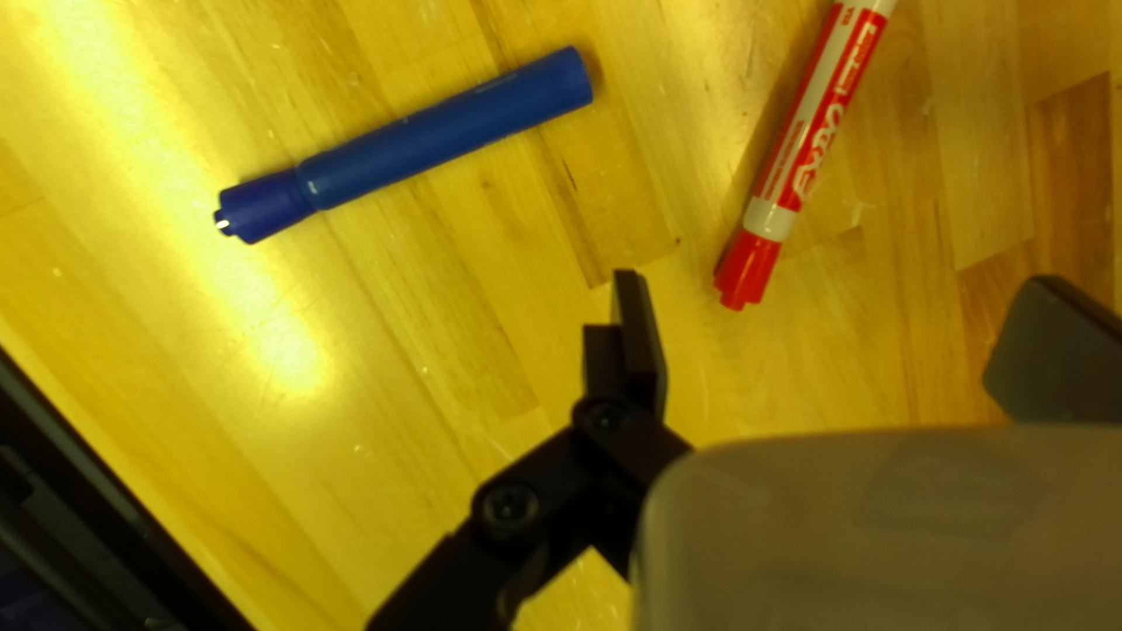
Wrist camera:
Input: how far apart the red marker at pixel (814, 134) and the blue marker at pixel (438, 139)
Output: Approximately 12.2 centimeters
